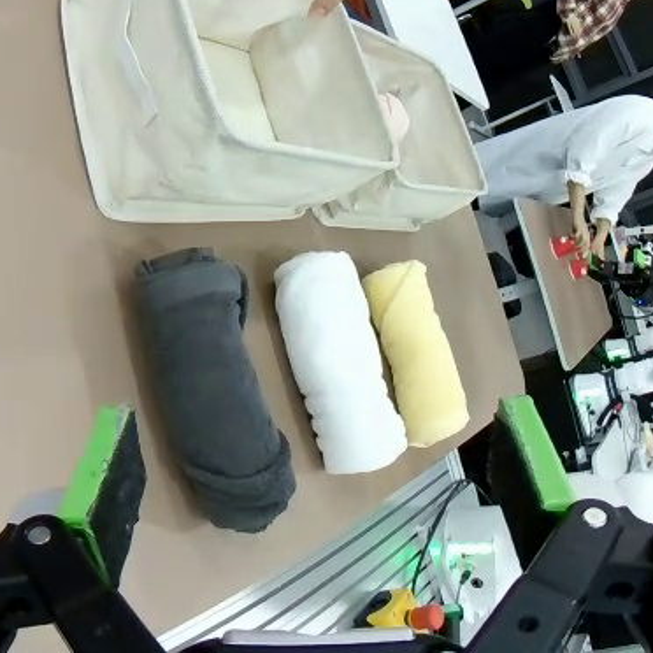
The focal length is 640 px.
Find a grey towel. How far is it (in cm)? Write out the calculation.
Pixel: (213, 383)
Endpoints: (177, 252), (248, 533)
Span in pixels = sqrt((248 - 177)**2 + (533 - 252)**2) = 290 px
Physical span ~ 21.0 cm
Depth = focal length * physical span / span in pixels = 640 * 21.0 / 290 = 46.3 cm
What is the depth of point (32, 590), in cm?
9.1
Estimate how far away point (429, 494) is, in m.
1.012
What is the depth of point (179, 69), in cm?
42.2
